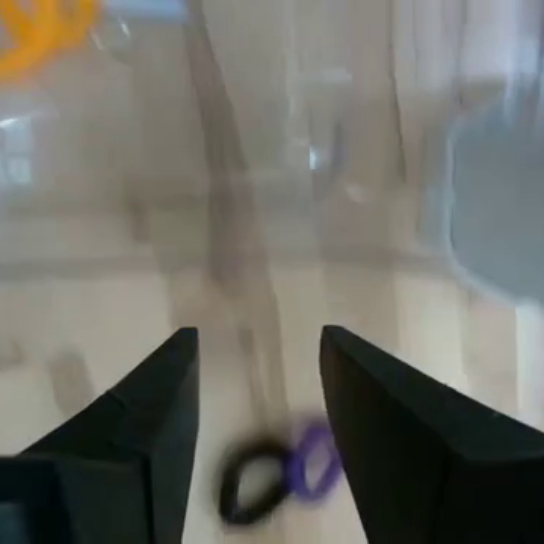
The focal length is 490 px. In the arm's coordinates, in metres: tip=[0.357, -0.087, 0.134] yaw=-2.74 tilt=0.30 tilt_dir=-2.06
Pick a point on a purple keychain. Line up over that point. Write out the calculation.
Purple keychain: at (318, 437)
Spot straight below the gripper: (177, 257)
Gap right in the picture ≈ 0.083 m
Gap up in the picture ≈ -0.111 m
Picture right, in the arm's axes = (cos(yaw), sin(yaw)) = (cos(-2.74), sin(-2.74)) = (-0.920, -0.391)
Picture up, in the arm's axes = (-sin(yaw), cos(yaw)) = (0.391, -0.920)
Move = gap right × picture right + gap up × picture up = 0.083 × (-0.920, -0.391) + (-0.111) × (0.391, -0.920) = (-0.120, 0.070) m
Target = tip + move = (0.357, -0.087) + (-0.120, 0.070) = (0.237, -0.017) m
Length of the move = √((-0.120)² + 0.070²) = 0.139 m
Lined up already (within 0.02 m)? 0.139 ≥ 0.02, so no
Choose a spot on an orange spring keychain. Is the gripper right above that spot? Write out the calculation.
Orange spring keychain: at (52, 30)
Spot straight below the gripper: (177, 257)
Gap right in the picture ≈ -0.054 m
Gap up in the picture ≈ 0.101 m
Picture right, in the arm's axes = (cos(yaw), sin(yaw)) = (cos(-2.74), sin(-2.74)) = (-0.920, -0.391)
Picture up, in the arm's axes = (-sin(yaw), cos(yaw)) = (0.391, -0.920)
Move = gap right × picture right + gap up × picture up = -0.054 × (-0.920, -0.391) + 0.101 × (0.391, -0.920) = (0.089, -0.072) m
Target = tip + move = (0.357, -0.087) + (0.089, -0.072) = (0.446, -0.159) m
Length of the move = √(0.089² + (-0.072)²) = 0.114 m
Lined up (within 0.02 m)? 0.114 ≥ 0.02, so no
